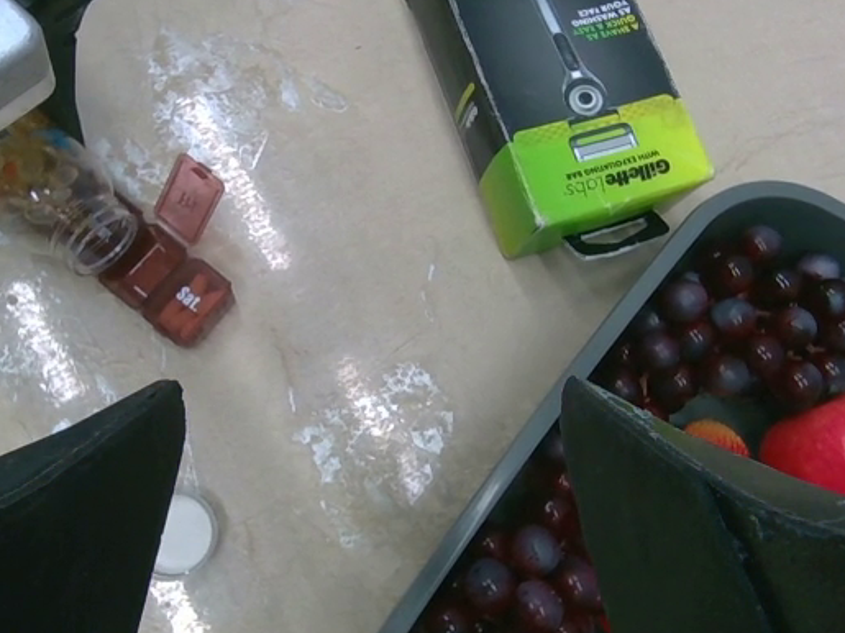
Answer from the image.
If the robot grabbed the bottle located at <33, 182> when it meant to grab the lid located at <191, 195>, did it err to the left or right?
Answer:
left
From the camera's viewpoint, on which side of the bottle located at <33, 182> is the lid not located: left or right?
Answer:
left
